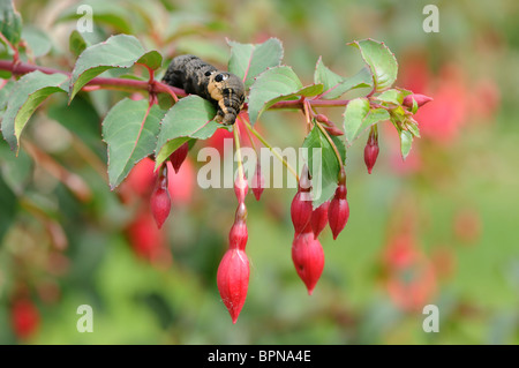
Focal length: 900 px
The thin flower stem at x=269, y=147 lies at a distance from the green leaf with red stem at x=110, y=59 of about 6.2cm.
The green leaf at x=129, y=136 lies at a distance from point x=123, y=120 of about 0.9cm.
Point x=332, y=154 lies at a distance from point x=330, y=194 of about 1.6cm.
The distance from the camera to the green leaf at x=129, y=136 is 31.2cm.
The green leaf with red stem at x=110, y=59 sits 30.8cm from the camera.
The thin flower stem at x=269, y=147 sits 31.0cm from the camera.
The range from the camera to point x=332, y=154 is 31.3cm.
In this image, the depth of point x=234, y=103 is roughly 30.7cm.
